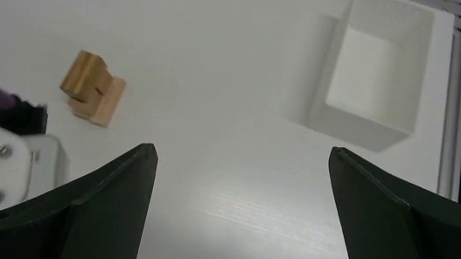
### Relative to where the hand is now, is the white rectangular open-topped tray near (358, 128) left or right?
right

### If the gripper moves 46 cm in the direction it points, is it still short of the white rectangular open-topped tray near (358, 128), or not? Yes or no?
no

